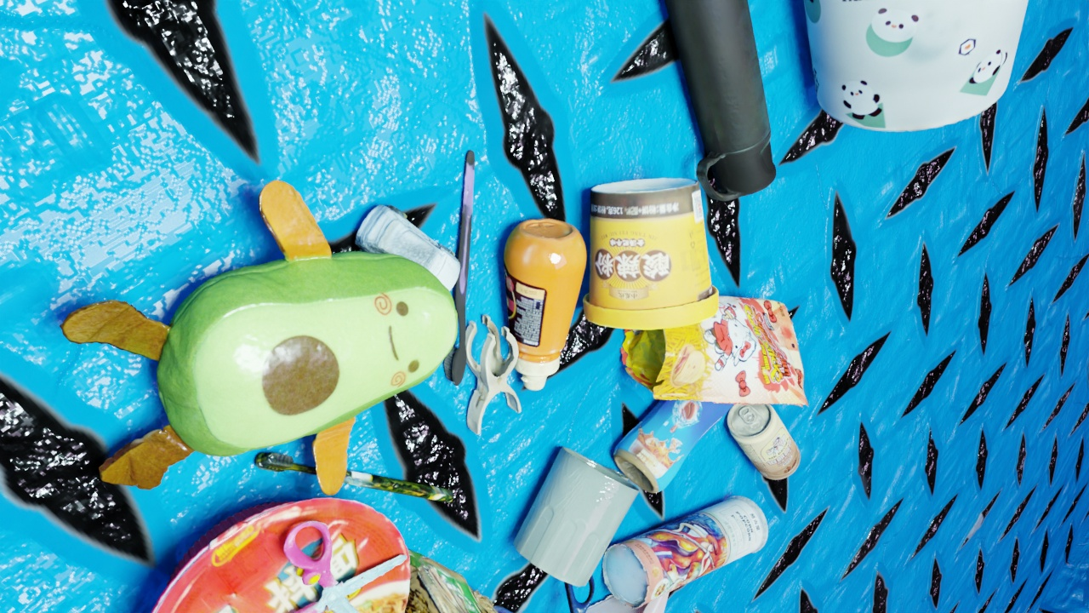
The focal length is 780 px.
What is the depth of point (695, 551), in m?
0.864
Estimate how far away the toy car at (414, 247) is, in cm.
57.0
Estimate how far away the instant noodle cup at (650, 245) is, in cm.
67.9
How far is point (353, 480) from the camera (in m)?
0.603
